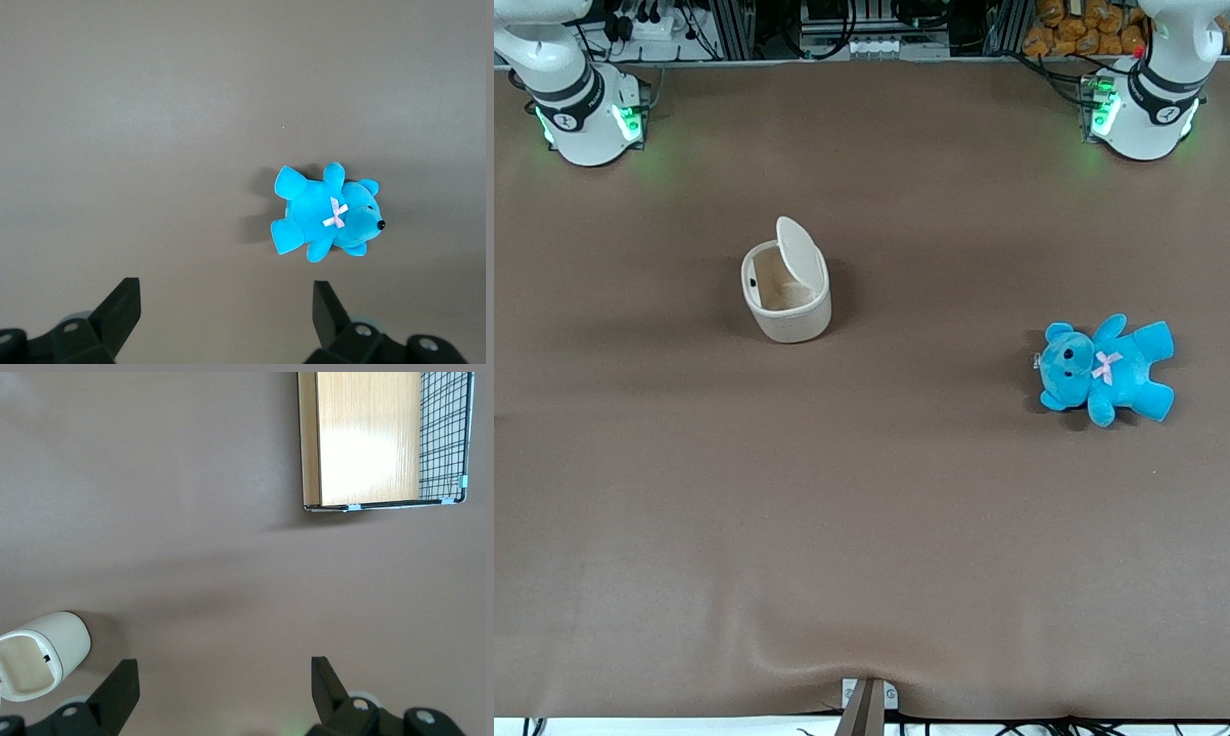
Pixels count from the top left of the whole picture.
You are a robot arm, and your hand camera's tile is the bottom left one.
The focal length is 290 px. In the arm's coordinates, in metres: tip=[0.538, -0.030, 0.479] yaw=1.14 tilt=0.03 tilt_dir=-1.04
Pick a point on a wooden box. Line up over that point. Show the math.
Wooden box: pixel (372, 440)
Where the gripper would land: (247, 544)
Gap right in the image: about 0.199 m
Gap up in the image: about 0.177 m
Image right, in the arm's axes = (cos(yaw), sin(yaw)) = (cos(1.14), sin(1.14)) = (0.418, 0.909)
Image up, in the arm's axes = (-sin(yaw), cos(yaw)) = (-0.909, 0.418)
Move = gap right * image right + gap up * image up = 0.199 * (0.418, 0.909) + 0.177 * (-0.909, 0.418) = (-0.078, 0.255) m
Target = tip + move = (0.538, -0.030) + (-0.078, 0.255) = (0.460, 0.225) m
Length of the move = sqrt((-0.078)^2 + 0.255^2) = 0.267 m
Already lined up (within 0.02 m)? 0.267 >= 0.02, so no
